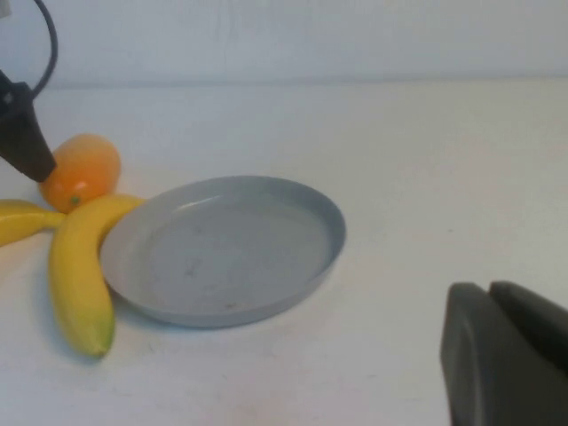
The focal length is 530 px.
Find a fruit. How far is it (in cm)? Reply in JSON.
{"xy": [85, 175], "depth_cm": 42.4}
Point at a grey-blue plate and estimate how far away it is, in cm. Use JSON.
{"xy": [224, 252], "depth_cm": 38.5}
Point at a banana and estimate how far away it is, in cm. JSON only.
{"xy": [82, 302], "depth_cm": 31.4}
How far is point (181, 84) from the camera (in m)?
0.712
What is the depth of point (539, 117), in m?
0.567
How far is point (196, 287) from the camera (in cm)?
35.4
